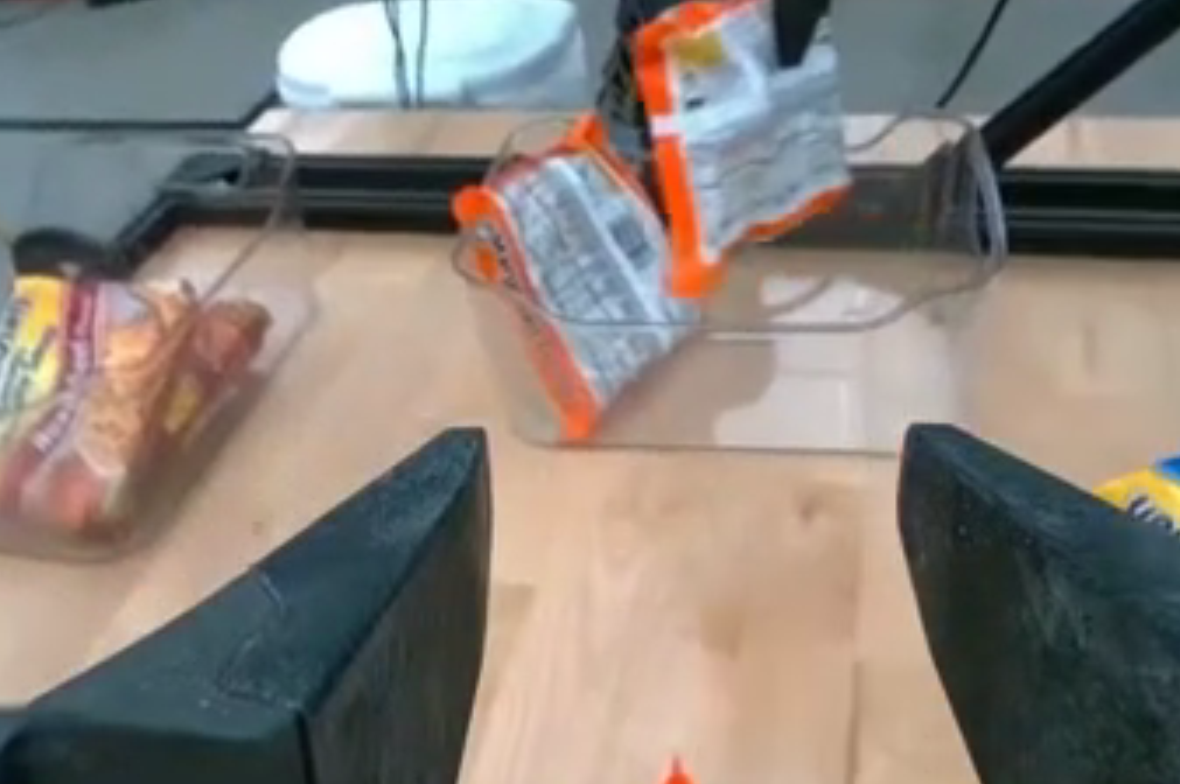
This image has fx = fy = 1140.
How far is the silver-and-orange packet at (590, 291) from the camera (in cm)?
58.4
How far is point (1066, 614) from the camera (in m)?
0.076
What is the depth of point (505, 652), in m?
0.476
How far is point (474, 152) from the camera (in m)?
0.842
